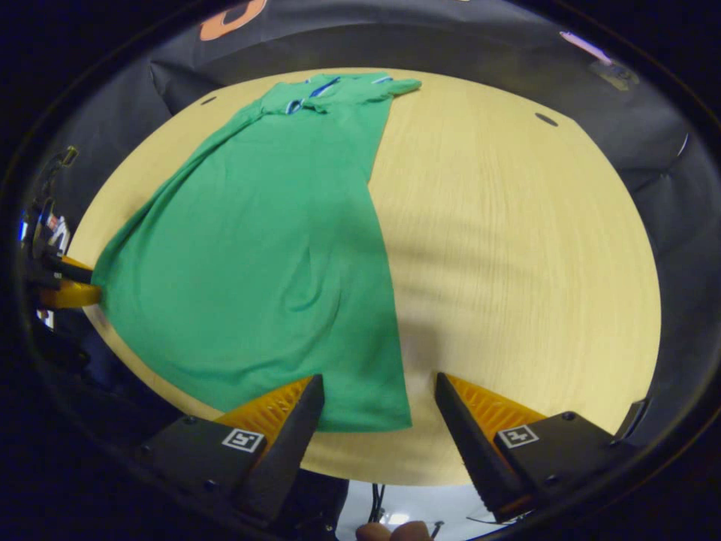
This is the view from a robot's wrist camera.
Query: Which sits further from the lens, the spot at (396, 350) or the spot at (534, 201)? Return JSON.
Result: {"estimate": "spot at (534, 201)"}
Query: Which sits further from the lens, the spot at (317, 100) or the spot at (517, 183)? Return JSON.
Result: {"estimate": "spot at (317, 100)"}
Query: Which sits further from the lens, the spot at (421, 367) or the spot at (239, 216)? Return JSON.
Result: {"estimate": "spot at (239, 216)"}
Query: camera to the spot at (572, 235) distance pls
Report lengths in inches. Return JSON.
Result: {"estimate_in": 6}
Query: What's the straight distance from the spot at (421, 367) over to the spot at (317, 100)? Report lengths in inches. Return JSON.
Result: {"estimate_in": 14}
